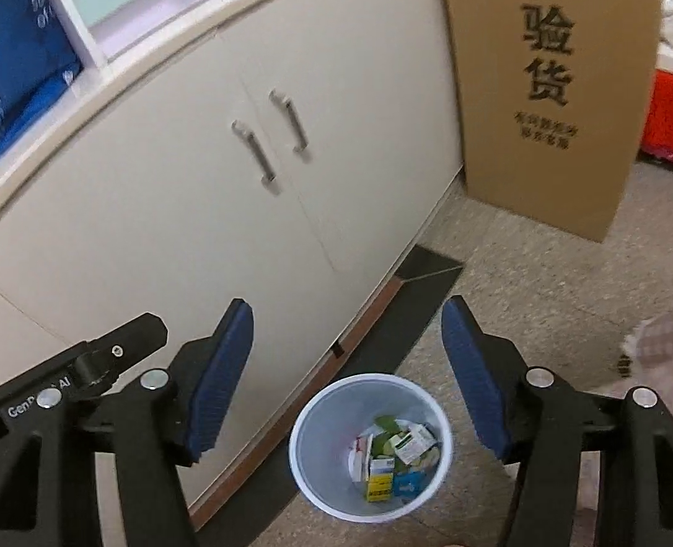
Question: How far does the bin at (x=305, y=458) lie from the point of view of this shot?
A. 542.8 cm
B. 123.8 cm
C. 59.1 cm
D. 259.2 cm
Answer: C.

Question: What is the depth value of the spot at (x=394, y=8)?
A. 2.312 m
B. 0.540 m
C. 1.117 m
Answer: B.

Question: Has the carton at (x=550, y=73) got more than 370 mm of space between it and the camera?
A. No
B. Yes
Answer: B.

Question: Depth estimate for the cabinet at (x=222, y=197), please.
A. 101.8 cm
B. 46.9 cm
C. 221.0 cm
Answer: B.

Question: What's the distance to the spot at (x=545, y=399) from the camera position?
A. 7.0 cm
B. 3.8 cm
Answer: A.

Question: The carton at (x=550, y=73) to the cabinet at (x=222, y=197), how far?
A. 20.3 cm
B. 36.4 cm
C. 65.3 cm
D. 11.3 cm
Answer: C.

